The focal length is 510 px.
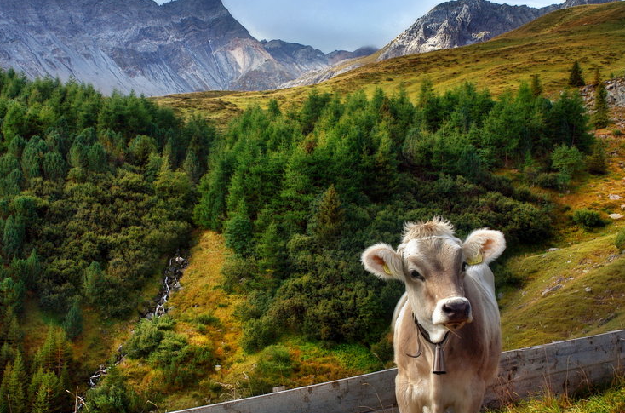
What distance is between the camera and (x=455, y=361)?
442cm

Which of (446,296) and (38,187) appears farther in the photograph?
(38,187)

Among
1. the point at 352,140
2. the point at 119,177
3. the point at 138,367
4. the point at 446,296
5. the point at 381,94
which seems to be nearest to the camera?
the point at 446,296

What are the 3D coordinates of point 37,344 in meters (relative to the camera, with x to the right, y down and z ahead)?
(-19.15, 9.58, 33.54)

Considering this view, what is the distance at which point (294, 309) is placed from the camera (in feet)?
108

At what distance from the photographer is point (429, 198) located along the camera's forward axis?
40695 mm

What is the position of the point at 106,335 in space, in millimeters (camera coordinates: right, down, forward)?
(-15080, 9383, 35684)

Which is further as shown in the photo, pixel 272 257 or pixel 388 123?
pixel 388 123

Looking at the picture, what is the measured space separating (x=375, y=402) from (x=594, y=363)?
3.82m

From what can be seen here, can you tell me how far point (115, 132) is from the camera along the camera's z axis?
5563 centimetres

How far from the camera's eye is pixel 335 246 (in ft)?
121

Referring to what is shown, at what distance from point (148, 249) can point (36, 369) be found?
14.0m

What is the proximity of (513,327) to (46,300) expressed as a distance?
103 ft

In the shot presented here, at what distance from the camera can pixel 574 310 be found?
75.7 ft

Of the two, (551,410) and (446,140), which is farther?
(446,140)

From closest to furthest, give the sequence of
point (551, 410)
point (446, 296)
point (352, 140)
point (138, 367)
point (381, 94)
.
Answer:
point (446, 296) → point (551, 410) → point (138, 367) → point (352, 140) → point (381, 94)

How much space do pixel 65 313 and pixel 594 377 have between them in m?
36.3

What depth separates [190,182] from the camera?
51159 millimetres

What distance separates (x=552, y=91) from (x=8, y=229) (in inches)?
2602

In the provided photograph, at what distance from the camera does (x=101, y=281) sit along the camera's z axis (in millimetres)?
37441

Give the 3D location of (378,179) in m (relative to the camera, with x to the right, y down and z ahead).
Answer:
(5.11, -2.10, 41.46)

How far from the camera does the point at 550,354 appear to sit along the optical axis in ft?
27.4

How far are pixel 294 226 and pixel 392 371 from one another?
31602 millimetres
